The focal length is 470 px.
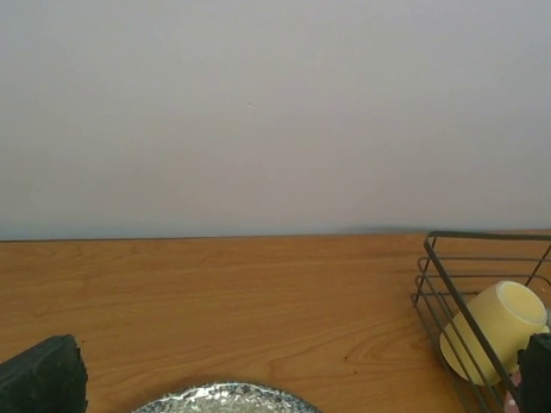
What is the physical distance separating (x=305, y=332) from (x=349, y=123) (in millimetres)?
256

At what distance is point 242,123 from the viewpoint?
0.529 m

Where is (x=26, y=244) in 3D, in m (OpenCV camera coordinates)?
(-0.280, 0.043, 0.534)

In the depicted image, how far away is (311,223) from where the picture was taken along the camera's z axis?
0.672 meters

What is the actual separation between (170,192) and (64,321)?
0.183 meters

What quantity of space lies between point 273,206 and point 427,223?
28.1cm

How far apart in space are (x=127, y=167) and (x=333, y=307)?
0.295 metres

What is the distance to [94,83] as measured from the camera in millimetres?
455

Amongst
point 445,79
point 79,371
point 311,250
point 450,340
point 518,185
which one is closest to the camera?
point 79,371

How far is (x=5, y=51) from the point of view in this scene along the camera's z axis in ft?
1.357

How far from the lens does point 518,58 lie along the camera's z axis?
57.8 cm

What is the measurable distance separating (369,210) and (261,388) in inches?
13.11

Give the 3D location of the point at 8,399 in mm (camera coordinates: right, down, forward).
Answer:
(-41, 30, 73)

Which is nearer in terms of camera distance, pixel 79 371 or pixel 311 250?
pixel 79 371

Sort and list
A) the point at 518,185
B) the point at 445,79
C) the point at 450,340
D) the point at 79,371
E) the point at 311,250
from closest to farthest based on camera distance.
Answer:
the point at 79,371 < the point at 450,340 < the point at 445,79 < the point at 311,250 < the point at 518,185

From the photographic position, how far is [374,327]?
56.6cm

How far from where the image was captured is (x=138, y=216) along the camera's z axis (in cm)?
57.6

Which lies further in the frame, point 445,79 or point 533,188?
point 533,188

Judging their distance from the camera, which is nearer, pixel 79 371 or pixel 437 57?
pixel 79 371

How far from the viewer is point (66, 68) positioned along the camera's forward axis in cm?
43.7

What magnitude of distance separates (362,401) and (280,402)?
0.097 meters

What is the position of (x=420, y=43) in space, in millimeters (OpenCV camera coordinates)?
(167, -188, 524)

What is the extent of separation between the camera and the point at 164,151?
1.729 ft
